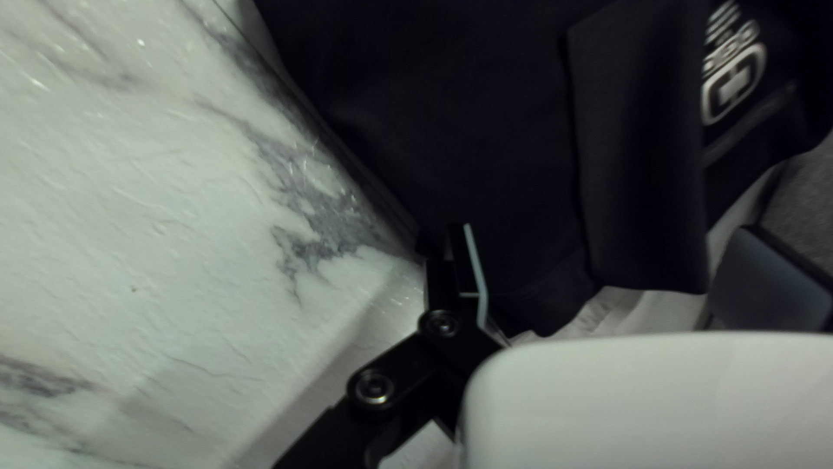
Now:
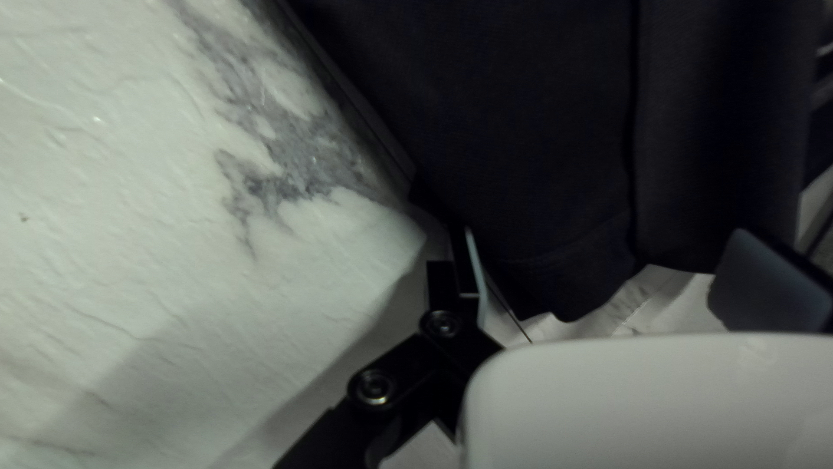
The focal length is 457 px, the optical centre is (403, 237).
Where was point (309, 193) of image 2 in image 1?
[340, 252]
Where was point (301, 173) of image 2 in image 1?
[334, 238]
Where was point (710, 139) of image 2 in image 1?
[637, 192]
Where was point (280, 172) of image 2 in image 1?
[318, 238]
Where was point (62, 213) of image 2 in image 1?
[161, 283]
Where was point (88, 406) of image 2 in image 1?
[176, 432]
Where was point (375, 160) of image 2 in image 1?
[388, 223]
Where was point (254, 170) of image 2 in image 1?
[299, 238]
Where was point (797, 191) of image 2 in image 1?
[703, 229]
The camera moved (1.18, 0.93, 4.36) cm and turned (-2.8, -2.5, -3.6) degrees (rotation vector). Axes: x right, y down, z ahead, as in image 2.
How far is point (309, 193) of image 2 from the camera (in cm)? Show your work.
Match in image 1: (340, 252)
Lens distortion: small
Corrected for the turn = (340, 252) rotated by (2.8, 2.5, 3.6) degrees = (360, 226)
Disparity in x = 360 - 309 = 51 px
Pixels from centre = 360 - 403 = -43 px
Depth = (focal length * move right - pixels from centre * move ahead) / disparity = (457 * 1.18 - (-43) * 4.36) / 51 = (539.26 - (-187.48)) / 51 = 726.74 / 51 = 14.2 cm
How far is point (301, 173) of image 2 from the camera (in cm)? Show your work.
Match in image 1: (334, 238)
Lens distortion: small
Corrected for the turn = (334, 238) rotated by (2.8, 2.5, 3.6) degrees = (355, 212)
Disparity in x = 355 - 301 = 54 px
Pixels from centre = 355 - 403 = -48 px
Depth = (focal length * move right - pixels from centre * move ahead) / disparity = (457 * 1.18 - (-48) * 4.36) / 54 = (539.26 - (-209.28)) / 54 = 748.54 / 54 = 13.9 cm
